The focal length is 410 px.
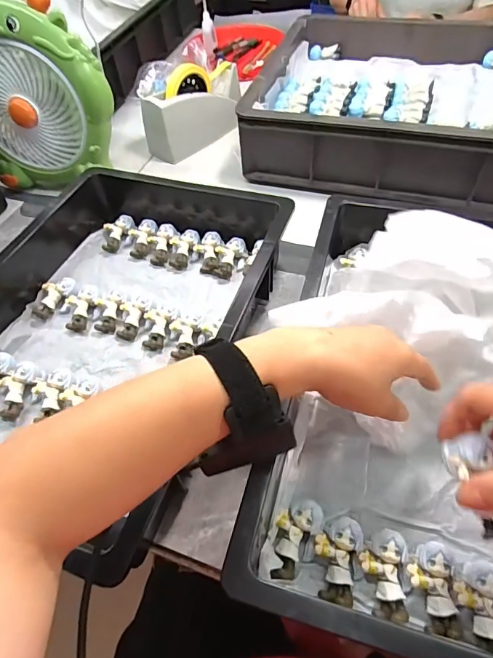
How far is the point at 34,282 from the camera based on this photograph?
0.57 meters

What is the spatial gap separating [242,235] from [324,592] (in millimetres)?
428

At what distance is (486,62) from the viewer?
29.14 inches

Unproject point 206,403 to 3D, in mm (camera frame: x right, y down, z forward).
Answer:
(-23, 42, 232)

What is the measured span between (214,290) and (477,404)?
0.36 m

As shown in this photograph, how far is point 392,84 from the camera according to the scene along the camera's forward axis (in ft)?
2.29

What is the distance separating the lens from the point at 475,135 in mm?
555

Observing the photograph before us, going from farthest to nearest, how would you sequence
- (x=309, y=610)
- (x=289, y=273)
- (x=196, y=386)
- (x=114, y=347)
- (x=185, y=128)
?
(x=185, y=128)
(x=289, y=273)
(x=114, y=347)
(x=309, y=610)
(x=196, y=386)

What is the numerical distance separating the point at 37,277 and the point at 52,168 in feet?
0.74

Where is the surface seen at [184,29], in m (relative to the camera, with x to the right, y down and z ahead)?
(-0.159, -0.767, 1.062)

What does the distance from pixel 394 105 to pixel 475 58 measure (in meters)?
0.24

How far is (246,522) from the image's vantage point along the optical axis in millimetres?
296

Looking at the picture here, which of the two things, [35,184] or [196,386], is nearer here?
[196,386]

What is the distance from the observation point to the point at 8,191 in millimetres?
756

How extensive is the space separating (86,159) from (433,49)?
0.65m

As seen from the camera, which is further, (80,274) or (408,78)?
(408,78)

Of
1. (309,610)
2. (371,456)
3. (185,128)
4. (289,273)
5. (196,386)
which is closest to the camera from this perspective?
(196,386)

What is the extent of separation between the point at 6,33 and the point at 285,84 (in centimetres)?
42.5

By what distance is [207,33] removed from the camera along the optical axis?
0.99 m

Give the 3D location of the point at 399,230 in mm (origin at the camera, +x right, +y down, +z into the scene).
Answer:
(142, -91, 385)

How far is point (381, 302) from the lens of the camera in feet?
1.24

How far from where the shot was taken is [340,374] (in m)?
0.27

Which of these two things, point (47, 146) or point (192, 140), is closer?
point (47, 146)
